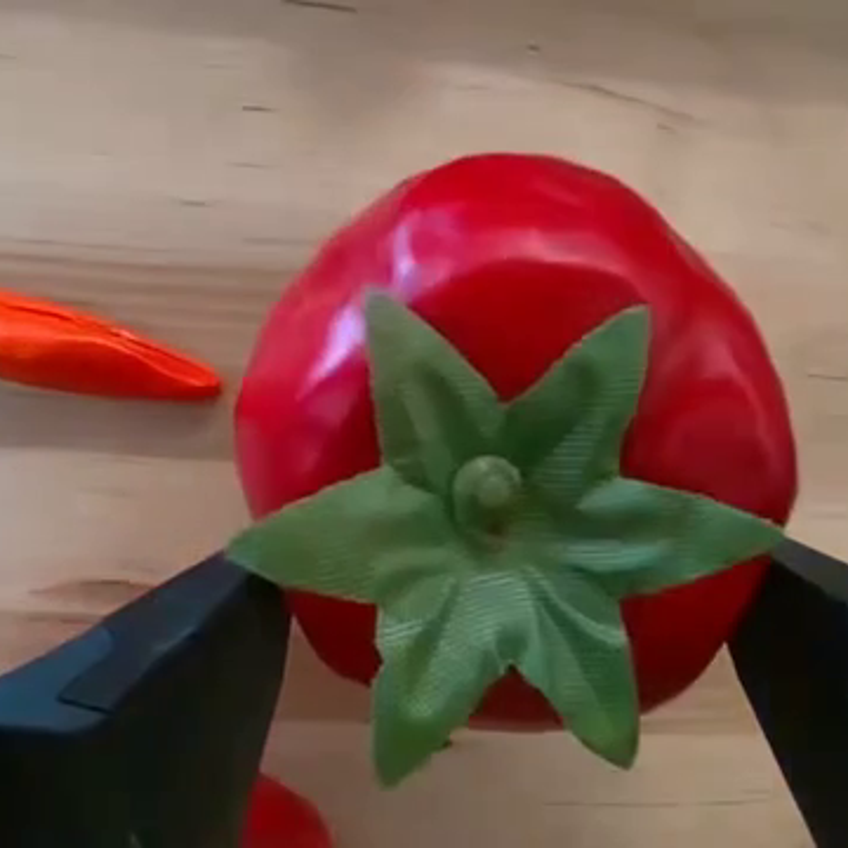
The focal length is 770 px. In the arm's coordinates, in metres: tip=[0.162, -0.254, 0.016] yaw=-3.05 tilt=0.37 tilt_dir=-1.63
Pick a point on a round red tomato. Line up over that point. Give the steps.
Round red tomato: pixel (512, 243)
Going straight down, the gripper lands at: (521, 557)
Error right in the picture ≈ -0.006 m
Error up in the picture ≈ 0.037 m
Picture right, in the arm's axes = (cos(yaw), sin(yaw)) = (cos(-3.05), sin(-3.05)) = (-0.996, -0.091)
Picture up, in the arm's axes = (-sin(yaw), cos(yaw)) = (0.091, -0.996)
Move = error right × picture right + error up × picture up = -0.006 × (-0.996, -0.091) + 0.037 × (0.091, -0.996) = (0.009, -0.036) m
New position = tip + move = (0.162, -0.254) + (0.009, -0.036) = (0.171, -0.290) m
Distance to move = √(0.009² + (-0.036)²) = 0.037 m
Already lined up (within 0.02 m)? 0.037 ≥ 0.02, so no
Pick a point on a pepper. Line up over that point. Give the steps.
Pepper: pixel (15, 338)
Going straight down, the gripper lands at: (521, 557)
Error right in the picture ≈ -0.079 m
Error up in the picture ≈ 0.032 m
Picture right, in the arm's axes = (cos(yaw), sin(yaw)) = (cos(-3.05), sin(-3.05)) = (-0.996, -0.091)
Picture up, in the arm's axes = (-sin(yaw), cos(yaw)) = (0.091, -0.996)
Move = error right × picture right + error up × picture up = -0.079 × (-0.996, -0.091) + 0.032 × (0.091, -0.996) = (0.082, -0.025) m
New position = tip + move = (0.162, -0.254) + (0.082, -0.025) = (0.244, -0.279) m
Distance to move = √(0.082² + (-0.025)²) = 0.086 m
Already lined up (within 0.02 m)? 0.086 ≥ 0.02, so no
